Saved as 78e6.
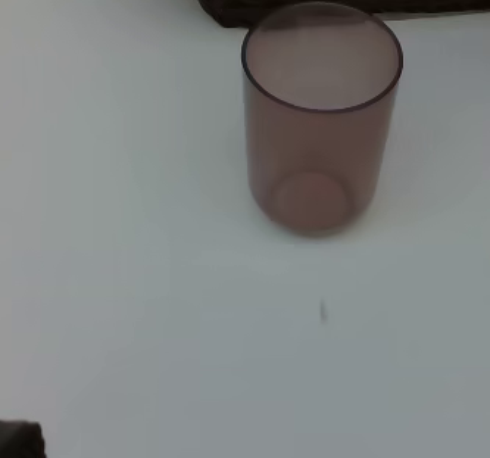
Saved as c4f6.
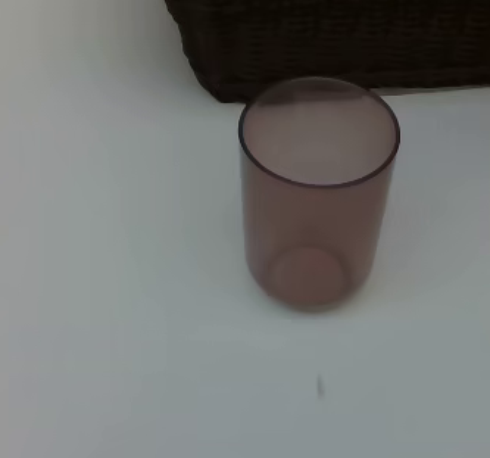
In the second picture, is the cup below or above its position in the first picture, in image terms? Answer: Below.
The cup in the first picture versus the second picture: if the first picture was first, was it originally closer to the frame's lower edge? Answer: No.
